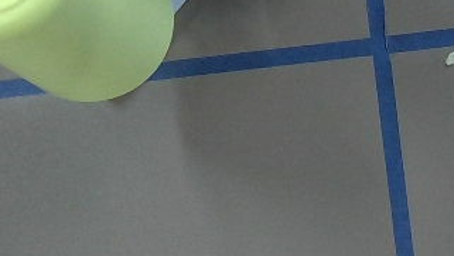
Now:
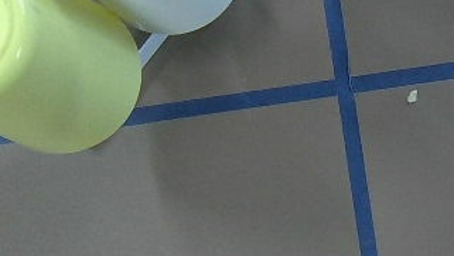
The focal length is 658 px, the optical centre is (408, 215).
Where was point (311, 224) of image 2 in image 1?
[342, 188]
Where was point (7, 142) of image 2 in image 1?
[28, 94]
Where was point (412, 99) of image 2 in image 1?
[450, 62]
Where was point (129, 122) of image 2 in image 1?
[155, 76]
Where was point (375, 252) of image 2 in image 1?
[407, 220]
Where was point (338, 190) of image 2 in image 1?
[371, 154]
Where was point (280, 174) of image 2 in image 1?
[311, 136]
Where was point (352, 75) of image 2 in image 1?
[389, 34]
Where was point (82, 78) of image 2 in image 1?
[116, 19]
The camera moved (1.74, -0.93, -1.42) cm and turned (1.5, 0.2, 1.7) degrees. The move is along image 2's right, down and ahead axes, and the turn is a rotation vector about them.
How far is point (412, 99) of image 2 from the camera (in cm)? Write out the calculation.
Same point in image 1: (450, 62)
Lens distortion: small
Without the rotation = (450, 62) rotated by (-1.5, -0.2, -1.7) degrees = (443, 79)
Disparity in x = 443 - 412 = 31 px
Pixels from centre = 443 - 408 = 35 px
Depth = (focal length * move right - pixels from centre * move ahead) / disparity = (658 * 1.74 - 35 * (-1.42)) / 31 = (1144.92 - (-49.7)) / 31 = 1194.62 / 31 = 38.5 cm
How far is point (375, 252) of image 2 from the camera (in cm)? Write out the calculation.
Same point in image 1: (407, 220)
Lens distortion: small
Without the rotation = (407, 220) rotated by (-1.5, -0.2, -1.7) degrees = (405, 237)
Disparity in x = 405 - 375 = 30 px
Pixels from centre = 405 - 408 = -3 px
Depth = (focal length * move right - pixels from centre * move ahead) / disparity = (658 * 1.74 - (-3) * (-1.42)) / 30 = (1144.92 - 4.26) / 30 = 1140.66 / 30 = 38.0 cm
